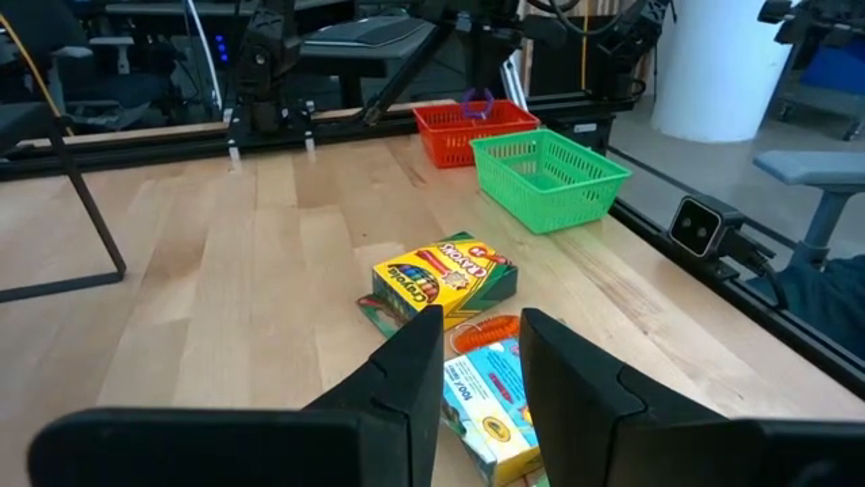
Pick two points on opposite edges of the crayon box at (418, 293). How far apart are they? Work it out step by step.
Real size ≈ 12.6 cm
Opposite edges: (365, 314), (508, 260)
Size in the image = √((508 − 365)² + (314 − 260)²) = 153 px
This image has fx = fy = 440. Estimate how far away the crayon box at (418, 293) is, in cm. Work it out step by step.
Distance = focal length × real size ÷ size in the image = 440 × 12.6 ÷ 153 = 36.2 cm
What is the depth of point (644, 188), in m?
2.293
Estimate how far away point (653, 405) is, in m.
0.061
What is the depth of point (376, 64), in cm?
100.0
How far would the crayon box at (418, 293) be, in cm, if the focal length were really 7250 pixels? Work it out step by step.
Distance = focal length × real size ÷ size in the image = 7250 × 12.6 ÷ 153 = 597.1 cm
